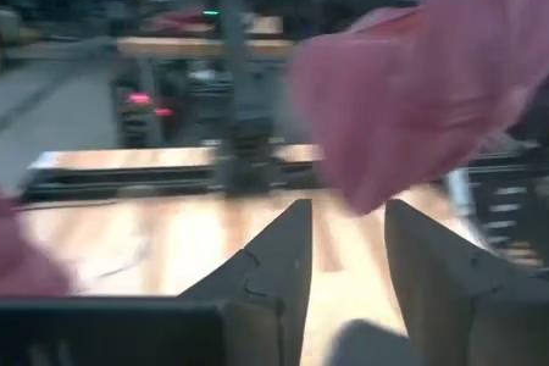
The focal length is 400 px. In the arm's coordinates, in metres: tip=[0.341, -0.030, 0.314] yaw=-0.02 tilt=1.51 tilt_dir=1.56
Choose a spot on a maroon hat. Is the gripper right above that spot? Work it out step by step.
Maroon hat: pixel (459, 62)
Spot straight below the gripper: below the picture
Offset right in the picture ≈ 0.033 m
Offset up in the picture ≈ 0.029 m
Picture right, in the arm's axes = (cos(yaw), sin(yaw)) = (cos(-0.02), sin(-0.02)) = (1.000, -0.020)
Picture up, in the arm's axes = (-sin(yaw), cos(yaw)) = (0.020, 1.000)
Move = offset right * picture right + offset up * picture up = 0.033 * (1.000, -0.020) + 0.029 * (0.020, 1.000) = (0.034, 0.028) m
New position = tip + move = (0.341, -0.030) + (0.034, 0.028) = (0.375, -0.002) m
Distance to move = sqrt(0.034^2 + 0.028^2) = 0.044 m
Lined up (within 0.02 m)? 0.044 >= 0.02, so no
